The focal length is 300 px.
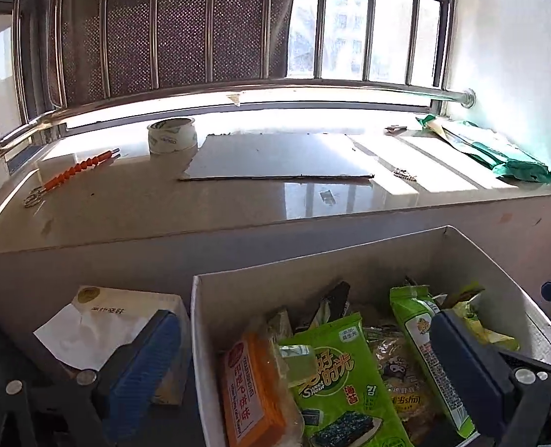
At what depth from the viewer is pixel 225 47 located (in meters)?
0.604

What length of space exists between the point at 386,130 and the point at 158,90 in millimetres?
539

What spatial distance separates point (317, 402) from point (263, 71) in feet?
2.185

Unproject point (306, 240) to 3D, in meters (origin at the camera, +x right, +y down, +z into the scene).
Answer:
(0.035, 0.020, 0.341)

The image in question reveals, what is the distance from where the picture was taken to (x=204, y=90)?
0.638 meters

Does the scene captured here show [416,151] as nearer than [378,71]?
Yes

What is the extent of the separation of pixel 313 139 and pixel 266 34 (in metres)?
0.290

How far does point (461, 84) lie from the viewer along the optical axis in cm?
75.0

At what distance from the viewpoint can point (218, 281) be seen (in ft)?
0.849

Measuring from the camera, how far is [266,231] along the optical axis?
327 mm

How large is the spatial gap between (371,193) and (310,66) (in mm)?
441

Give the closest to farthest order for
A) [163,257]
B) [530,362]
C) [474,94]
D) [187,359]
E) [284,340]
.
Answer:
1. [530,362]
2. [284,340]
3. [187,359]
4. [163,257]
5. [474,94]

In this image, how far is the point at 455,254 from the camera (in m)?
0.308

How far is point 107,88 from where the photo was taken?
1.944ft

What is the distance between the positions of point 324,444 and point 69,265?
325 mm

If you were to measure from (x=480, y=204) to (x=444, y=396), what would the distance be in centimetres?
30.4

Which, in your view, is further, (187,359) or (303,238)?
(303,238)

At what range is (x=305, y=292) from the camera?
0.966ft

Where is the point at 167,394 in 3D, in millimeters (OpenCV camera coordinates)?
(-106, 159, 241)

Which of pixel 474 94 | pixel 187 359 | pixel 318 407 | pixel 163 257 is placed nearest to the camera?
pixel 318 407

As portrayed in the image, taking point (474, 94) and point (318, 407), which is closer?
point (318, 407)

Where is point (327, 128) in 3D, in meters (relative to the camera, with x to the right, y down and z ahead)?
(0.113, -0.212, 0.641)

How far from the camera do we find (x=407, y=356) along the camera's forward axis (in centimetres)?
23.7
